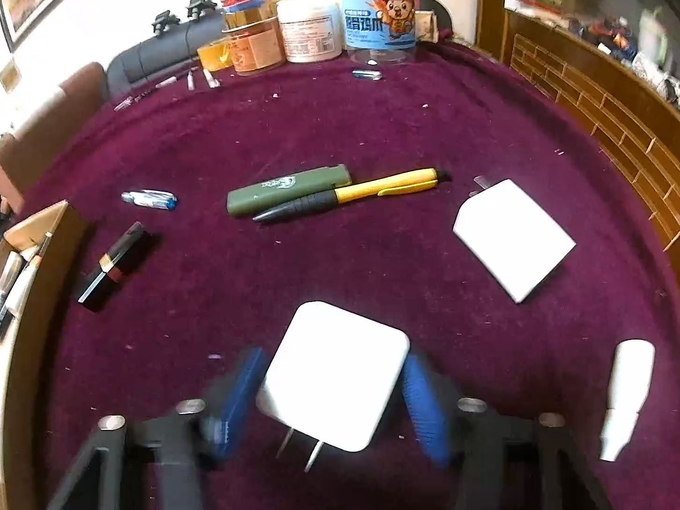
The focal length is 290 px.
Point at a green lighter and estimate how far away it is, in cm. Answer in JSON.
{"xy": [255, 198], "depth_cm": 16.8}
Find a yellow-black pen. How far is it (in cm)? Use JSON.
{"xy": [421, 179], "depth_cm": 16.7}
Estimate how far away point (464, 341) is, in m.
0.121
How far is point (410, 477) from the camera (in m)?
0.093
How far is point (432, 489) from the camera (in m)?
0.088
